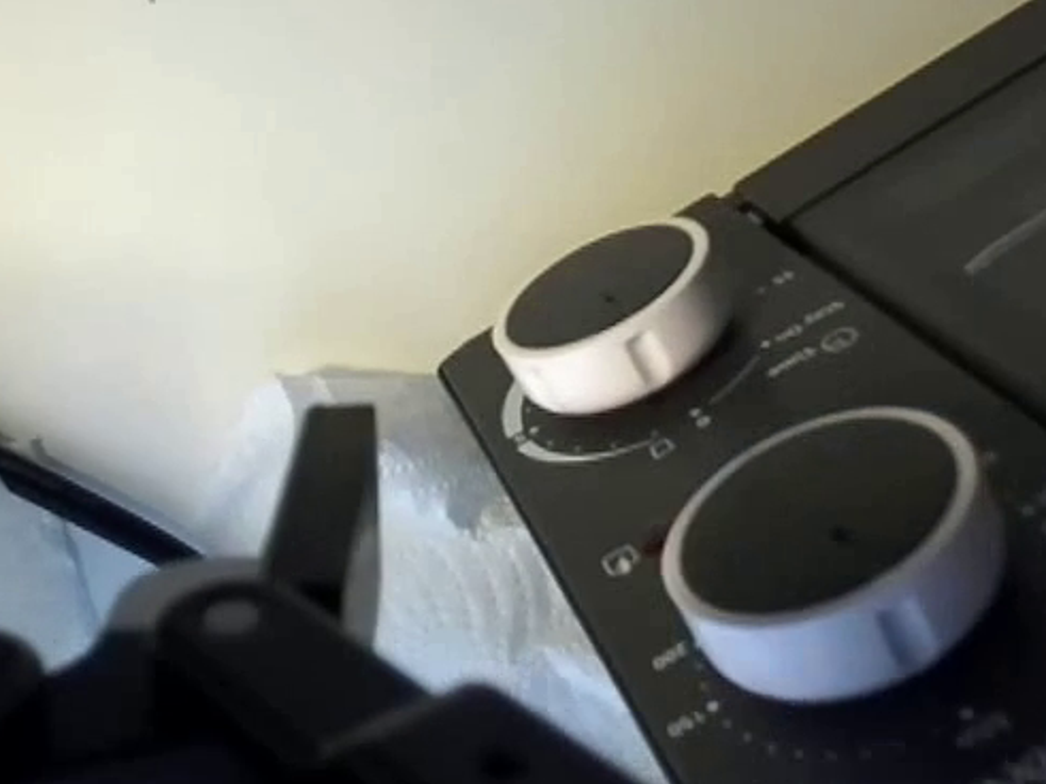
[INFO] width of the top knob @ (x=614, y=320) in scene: 38 millimeters
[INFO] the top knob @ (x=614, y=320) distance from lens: 257 millimeters
